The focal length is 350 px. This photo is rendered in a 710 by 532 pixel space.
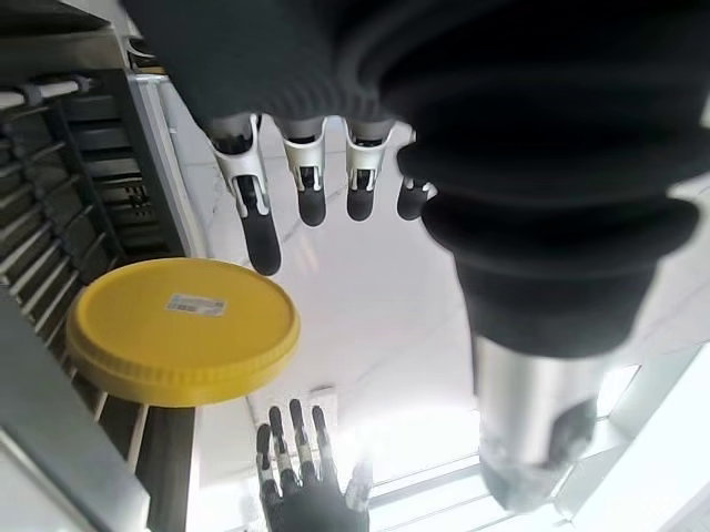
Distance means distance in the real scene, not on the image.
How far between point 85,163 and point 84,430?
1.099ft

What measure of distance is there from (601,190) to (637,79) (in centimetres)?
1.4

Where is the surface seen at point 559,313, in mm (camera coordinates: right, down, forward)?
(35, 5, 60)

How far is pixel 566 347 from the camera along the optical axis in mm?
63

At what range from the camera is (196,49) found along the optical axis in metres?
0.062

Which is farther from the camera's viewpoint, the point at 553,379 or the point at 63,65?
the point at 63,65

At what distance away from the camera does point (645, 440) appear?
148.0 centimetres

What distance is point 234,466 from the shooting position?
3.052ft

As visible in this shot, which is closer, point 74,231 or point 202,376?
point 202,376

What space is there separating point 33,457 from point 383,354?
2.723 ft

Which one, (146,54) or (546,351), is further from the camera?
(146,54)

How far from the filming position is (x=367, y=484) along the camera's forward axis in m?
0.404

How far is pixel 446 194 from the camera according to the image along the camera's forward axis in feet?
0.212

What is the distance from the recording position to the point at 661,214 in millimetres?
52

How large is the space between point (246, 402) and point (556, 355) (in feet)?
2.883

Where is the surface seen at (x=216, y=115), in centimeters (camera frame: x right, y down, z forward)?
(-3.4, -4.1, 8.2)

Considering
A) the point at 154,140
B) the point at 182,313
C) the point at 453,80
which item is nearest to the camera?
the point at 453,80

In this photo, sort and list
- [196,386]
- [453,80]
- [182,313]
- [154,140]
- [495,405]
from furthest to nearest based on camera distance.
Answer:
[154,140]
[182,313]
[196,386]
[495,405]
[453,80]

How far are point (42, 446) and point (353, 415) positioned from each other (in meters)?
0.955

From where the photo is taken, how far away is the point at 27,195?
28.4 centimetres

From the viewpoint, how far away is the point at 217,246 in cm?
63.5

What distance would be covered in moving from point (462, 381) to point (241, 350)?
0.954 m

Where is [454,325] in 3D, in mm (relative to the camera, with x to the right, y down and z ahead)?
(263, 107, 950)
